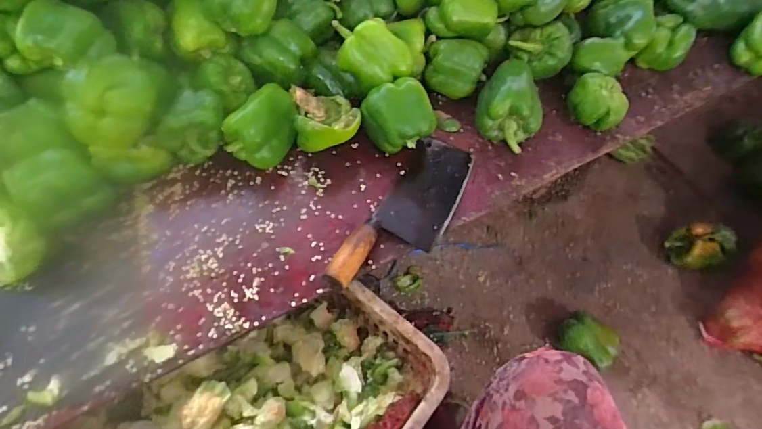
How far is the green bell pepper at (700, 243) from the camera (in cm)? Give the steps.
Edges: (662, 245), (736, 245)
Physical size ~ 14.5 cm
Size in pixels = 736 - 662 = 74 px
Focal length ~ 450 px
Depth = focal length * physical size / size in pixels = 450 * 14.5 / 74 = 88.2 cm
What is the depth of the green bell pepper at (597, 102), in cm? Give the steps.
Edges: (566, 102), (629, 102)
Physical size ~ 9.5 cm
Size in pixels = 629 - 566 = 63 px
Depth = focal length * physical size / size in pixels = 450 * 9.5 / 63 = 67.9 cm
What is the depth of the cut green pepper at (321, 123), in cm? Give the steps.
Edges: (294, 120), (361, 120)
Physical size ~ 9.3 cm
Size in pixels = 361 - 294 = 67 px
Depth = focal length * physical size / size in pixels = 450 * 9.3 / 67 = 62.5 cm
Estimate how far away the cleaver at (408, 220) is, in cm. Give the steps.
Edges: (449, 145), (342, 287)
Physical size ~ 22.9 cm
Size in pixels = sqrt((449 - 342)**2 + (287 - 145)**2) = 178 px
Depth = focal length * physical size / size in pixels = 450 * 22.9 / 178 = 57.9 cm
